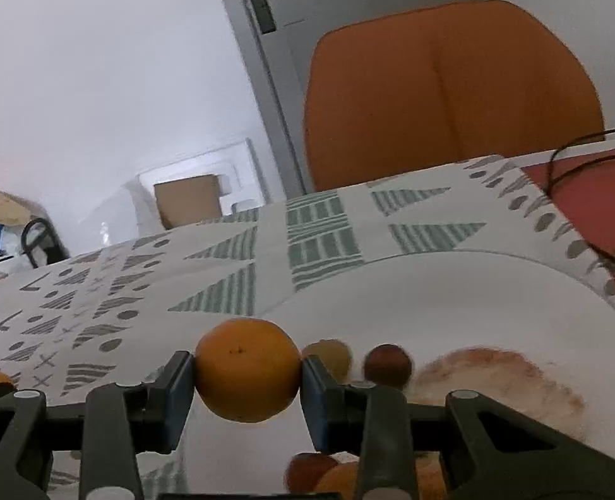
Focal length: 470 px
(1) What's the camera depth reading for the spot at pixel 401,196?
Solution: Around 0.44m
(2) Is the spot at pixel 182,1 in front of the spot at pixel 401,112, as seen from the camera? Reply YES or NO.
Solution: NO
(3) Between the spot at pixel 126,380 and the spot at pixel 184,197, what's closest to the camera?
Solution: The spot at pixel 126,380
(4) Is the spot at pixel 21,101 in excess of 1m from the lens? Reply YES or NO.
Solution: YES
